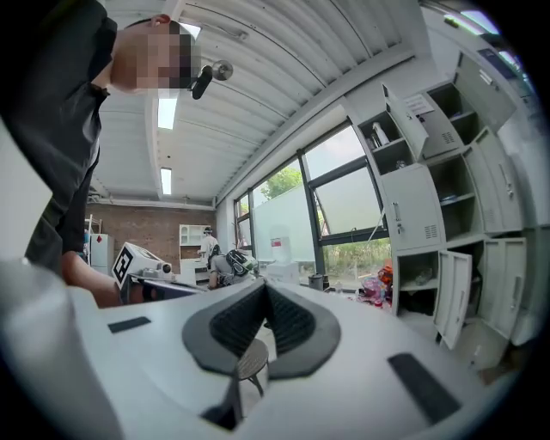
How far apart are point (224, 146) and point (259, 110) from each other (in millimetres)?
948

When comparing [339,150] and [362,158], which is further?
[339,150]

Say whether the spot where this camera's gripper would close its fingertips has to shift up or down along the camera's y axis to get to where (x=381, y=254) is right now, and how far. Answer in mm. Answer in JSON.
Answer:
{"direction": "down", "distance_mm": 332}

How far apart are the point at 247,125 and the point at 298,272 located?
7.547 ft

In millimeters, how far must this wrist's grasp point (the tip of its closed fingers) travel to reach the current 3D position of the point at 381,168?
1203

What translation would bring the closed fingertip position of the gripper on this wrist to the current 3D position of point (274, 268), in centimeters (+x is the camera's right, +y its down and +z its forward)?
(6.4, 53.6, 140.4)

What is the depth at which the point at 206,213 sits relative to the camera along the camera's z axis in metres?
4.301

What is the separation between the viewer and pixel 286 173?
7.856 feet

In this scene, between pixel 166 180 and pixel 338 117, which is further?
pixel 166 180

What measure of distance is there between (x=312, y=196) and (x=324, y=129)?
1.022 metres

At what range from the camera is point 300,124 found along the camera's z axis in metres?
1.621

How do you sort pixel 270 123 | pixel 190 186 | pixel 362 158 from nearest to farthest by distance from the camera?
1. pixel 362 158
2. pixel 270 123
3. pixel 190 186

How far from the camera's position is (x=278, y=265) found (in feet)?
4.836

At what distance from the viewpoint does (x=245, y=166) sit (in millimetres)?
2721

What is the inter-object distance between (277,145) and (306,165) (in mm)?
609

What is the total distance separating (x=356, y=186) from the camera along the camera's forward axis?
1.426 m

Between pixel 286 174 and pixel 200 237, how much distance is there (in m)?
3.312

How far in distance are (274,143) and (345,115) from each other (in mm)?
1163

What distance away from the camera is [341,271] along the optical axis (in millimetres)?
1526

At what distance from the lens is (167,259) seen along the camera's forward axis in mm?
3297

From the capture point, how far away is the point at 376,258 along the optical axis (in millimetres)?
1208

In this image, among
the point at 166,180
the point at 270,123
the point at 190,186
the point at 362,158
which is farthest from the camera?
the point at 190,186

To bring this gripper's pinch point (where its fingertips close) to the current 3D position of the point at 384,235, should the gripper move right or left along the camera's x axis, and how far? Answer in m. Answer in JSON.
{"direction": "right", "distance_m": 1.202}

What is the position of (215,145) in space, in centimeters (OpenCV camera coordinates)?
(-99.3, -135.0, 208.8)

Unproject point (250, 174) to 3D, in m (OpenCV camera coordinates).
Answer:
(-0.428, -0.994, 2.780)

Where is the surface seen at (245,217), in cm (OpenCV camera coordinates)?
(-66.0, -4.9, 346.6)

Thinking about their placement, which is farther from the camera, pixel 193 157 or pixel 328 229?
pixel 193 157
